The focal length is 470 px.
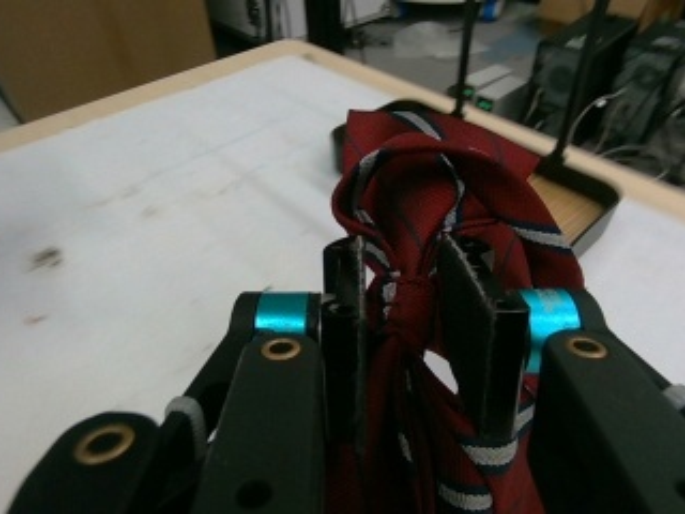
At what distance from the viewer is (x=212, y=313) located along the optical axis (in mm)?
277

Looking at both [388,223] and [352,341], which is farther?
[388,223]

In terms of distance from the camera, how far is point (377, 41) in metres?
2.35

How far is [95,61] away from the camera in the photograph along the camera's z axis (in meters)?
1.57

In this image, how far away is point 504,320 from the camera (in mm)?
74

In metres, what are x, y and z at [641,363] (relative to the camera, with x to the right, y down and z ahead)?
(0.045, 0.016, 0.068)

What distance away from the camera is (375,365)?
10.0 centimetres

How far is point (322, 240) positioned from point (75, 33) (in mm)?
1601

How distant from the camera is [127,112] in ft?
1.55

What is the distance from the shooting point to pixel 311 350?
6.8cm

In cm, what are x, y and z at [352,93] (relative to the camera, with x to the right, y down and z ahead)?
(1.0, -17.1, 48.5)

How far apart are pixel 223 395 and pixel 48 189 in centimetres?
38.4

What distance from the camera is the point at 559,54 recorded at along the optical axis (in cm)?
133.8

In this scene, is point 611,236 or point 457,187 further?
point 611,236

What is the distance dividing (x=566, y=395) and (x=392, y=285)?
54 mm

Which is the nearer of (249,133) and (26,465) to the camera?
(26,465)

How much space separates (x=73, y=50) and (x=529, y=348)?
1.82 meters
